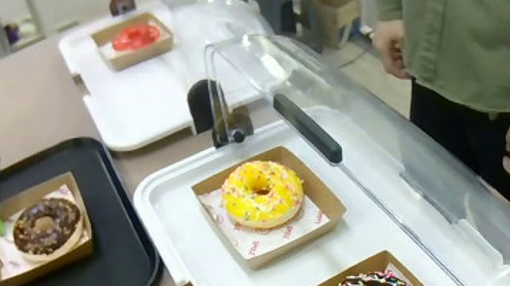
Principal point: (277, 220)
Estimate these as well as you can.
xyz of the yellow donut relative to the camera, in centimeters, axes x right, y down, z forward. -1.7, -3.3, 60.7
